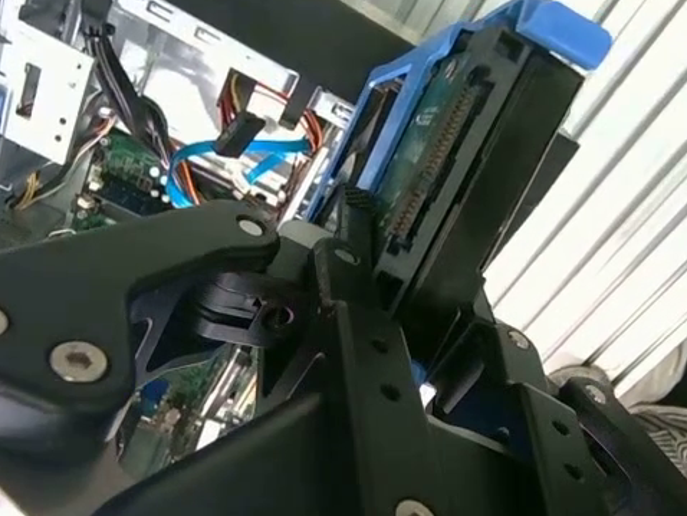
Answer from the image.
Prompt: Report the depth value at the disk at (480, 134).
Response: 116 millimetres

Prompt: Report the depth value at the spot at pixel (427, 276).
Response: 122 millimetres

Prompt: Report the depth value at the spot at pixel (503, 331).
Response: 122 millimetres

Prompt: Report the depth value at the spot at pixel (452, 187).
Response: 119 millimetres

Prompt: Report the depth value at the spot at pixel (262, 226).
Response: 115 millimetres

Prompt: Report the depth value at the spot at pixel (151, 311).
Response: 90 millimetres

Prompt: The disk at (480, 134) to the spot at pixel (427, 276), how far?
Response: 31 millimetres

